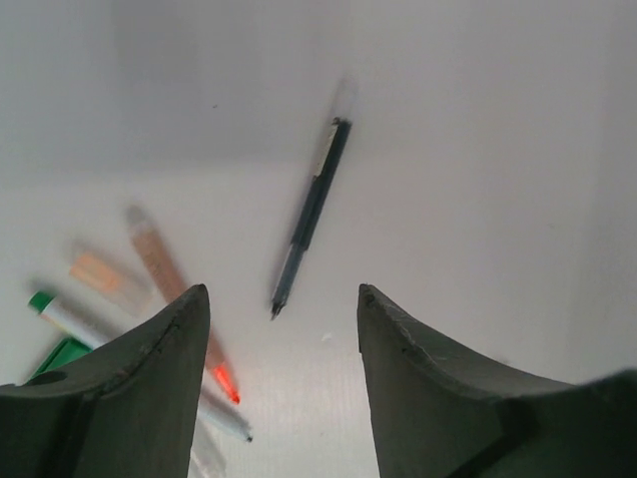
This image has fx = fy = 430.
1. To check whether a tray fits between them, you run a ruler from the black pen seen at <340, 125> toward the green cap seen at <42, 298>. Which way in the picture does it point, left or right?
left
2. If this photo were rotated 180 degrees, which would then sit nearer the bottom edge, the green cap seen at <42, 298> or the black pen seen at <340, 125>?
the black pen
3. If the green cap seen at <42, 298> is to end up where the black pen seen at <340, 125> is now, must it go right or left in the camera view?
right
